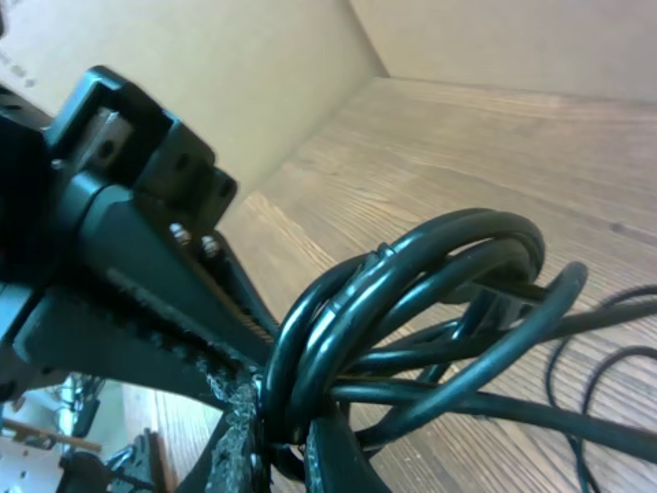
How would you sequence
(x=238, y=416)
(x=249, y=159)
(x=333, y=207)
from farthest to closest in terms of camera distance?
1. (x=249, y=159)
2. (x=333, y=207)
3. (x=238, y=416)

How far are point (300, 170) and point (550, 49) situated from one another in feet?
1.603

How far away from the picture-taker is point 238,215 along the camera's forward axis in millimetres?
950

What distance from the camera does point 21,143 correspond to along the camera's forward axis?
11.2 cm

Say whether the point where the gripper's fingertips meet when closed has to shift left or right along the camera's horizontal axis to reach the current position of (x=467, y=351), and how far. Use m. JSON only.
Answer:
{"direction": "right", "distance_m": 0.040}

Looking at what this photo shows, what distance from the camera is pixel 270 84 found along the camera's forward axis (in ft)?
3.083

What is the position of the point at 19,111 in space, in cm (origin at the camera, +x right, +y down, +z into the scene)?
(-9.6, -4.2, 13.0)

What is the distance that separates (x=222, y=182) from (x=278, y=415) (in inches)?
4.29

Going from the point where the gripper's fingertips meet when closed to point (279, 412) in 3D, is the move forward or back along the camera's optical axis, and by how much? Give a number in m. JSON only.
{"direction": "back", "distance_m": 0.017}

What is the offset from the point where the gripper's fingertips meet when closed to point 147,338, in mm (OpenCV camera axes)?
(-42, -10, 20)

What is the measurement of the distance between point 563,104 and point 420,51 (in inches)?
11.84

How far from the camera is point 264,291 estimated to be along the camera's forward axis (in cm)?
71.6

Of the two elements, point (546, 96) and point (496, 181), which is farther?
point (546, 96)

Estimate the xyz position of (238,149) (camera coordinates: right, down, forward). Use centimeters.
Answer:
(-19.8, -21.2, 96.5)

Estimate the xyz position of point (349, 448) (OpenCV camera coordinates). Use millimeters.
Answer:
(3, 30, 66)

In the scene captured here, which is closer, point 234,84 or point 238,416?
point 238,416

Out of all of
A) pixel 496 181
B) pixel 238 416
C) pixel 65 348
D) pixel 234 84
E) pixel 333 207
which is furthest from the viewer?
pixel 234 84

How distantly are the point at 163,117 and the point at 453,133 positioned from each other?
0.638 meters

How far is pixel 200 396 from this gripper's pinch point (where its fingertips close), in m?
0.035

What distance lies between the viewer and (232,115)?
3.054 feet

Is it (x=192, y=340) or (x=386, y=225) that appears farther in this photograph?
(x=386, y=225)

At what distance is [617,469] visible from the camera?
0.330m

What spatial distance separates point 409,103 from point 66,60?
0.634m

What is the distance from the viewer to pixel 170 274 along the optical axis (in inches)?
4.42

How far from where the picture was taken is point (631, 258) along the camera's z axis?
0.424 metres

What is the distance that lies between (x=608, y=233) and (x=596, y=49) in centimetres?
23.5

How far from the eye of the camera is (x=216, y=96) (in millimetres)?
903
